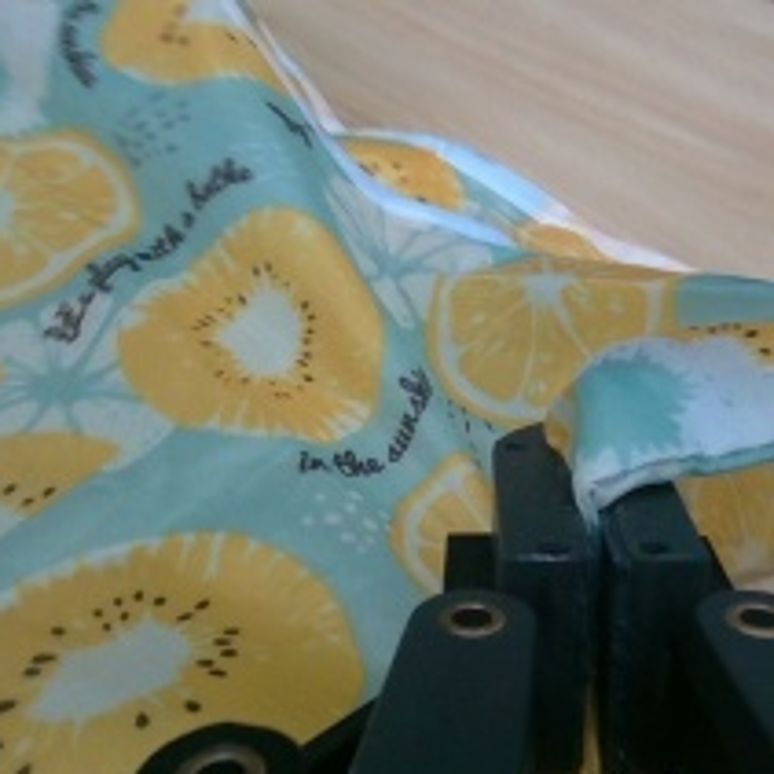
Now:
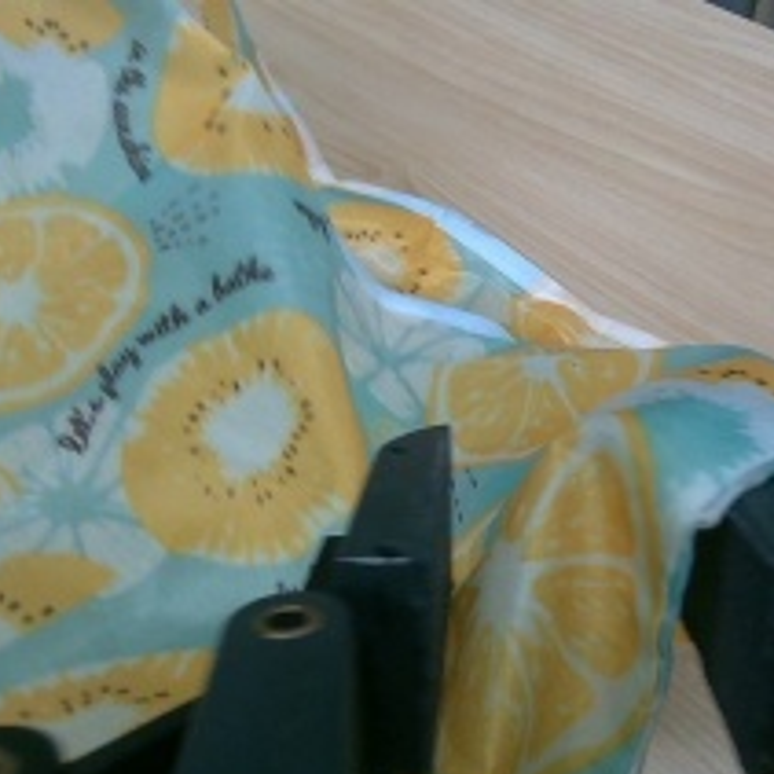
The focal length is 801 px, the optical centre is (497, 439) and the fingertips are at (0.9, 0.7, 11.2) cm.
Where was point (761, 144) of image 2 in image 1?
[766, 114]
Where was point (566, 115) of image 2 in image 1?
[571, 77]
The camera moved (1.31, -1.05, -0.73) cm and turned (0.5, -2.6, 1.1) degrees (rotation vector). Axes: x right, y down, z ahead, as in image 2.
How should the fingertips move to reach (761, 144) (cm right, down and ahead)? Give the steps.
Same point in image 1: (766, 114)
Lens distortion: small
With the camera's turn undone = (766, 114) rotated by (-0.5, 2.6, -1.1) degrees = (800, 111)
Parallax in x = 800 - 761 = 39 px
Pixels from centre = 800 - 497 = 303 px
Depth = (focal length * move right - pixels from centre * move ahead) / parallax = (801 * 1.31 - 303 * (-0.73)) / 39 = (1049.31 - (-221.19)) / 39 = 1270.5 / 39 = 32.6 cm
Right of the camera = (x - centre x) * depth / focal length = (761 - 497) * 32.6 / 801 = 10.7 cm
Down from the camera = (y - centre y) * depth / focal length = (144 - 439) * 32.6 / 801 = -12.0 cm
Offset = (right, down, depth) - fingertips = (10.7, -12.0, 32.6) - (0.9, 0.7, 11.2) = (9.8, -12.7, 21.4) cm
Would closing now pinch that exact spot? no
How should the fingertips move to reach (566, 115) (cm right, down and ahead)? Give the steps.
Same point in image 1: (571, 77)
Lens distortion: small
With the camera's turn undone = (571, 77) rotated by (-0.5, 2.6, -1.1) degrees = (601, 82)
Parallax in x = 601 - 566 = 35 px
Pixels from centre = 601 - 497 = 104 px
Depth = (focal length * move right - pixels from centre * move ahead) / parallax = (801 * 1.31 - 104 * (-0.73)) / 35 = (1049.31 - (-75.92)) / 35 = 1125.23 / 35 = 32.1 cm
Right of the camera = (x - centre x) * depth / focal length = (566 - 497) * 32.1 / 801 = 2.8 cm
Down from the camera = (y - centre y) * depth / focal length = (115 - 439) * 32.1 / 801 = -13.0 cm
Offset = (right, down, depth) - fingertips = (2.8, -13.0, 32.1) - (0.9, 0.7, 11.2) = (1.9, -13.7, 20.9) cm
Would closing now pinch that exact spot? no
